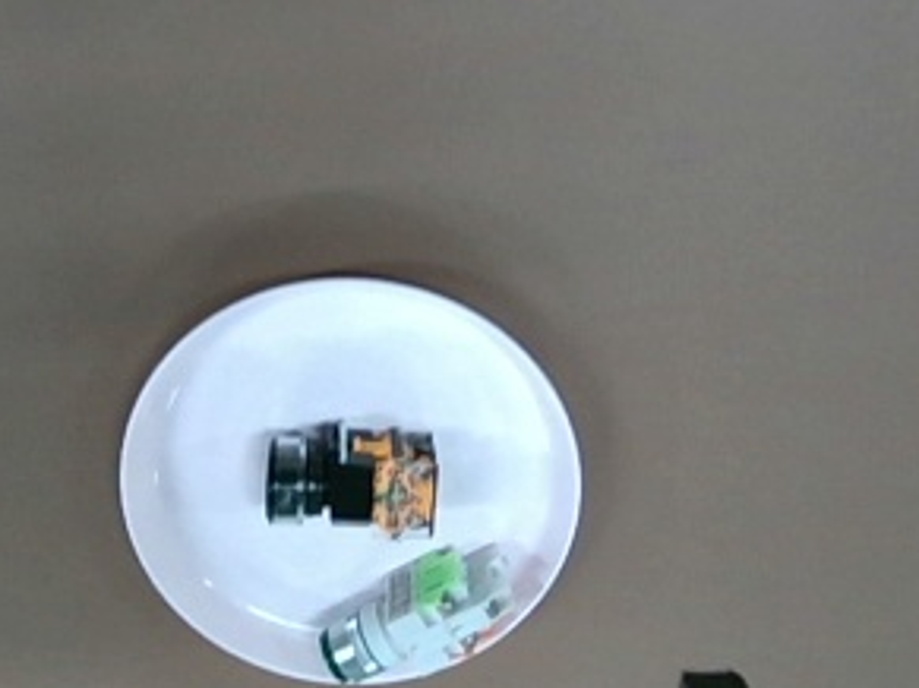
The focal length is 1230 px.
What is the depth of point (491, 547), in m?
0.510
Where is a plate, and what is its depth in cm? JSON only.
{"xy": [210, 443], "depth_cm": 49.7}
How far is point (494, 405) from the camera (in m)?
0.489
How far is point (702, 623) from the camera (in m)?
0.529
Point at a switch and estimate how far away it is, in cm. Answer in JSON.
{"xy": [415, 616], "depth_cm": 48.7}
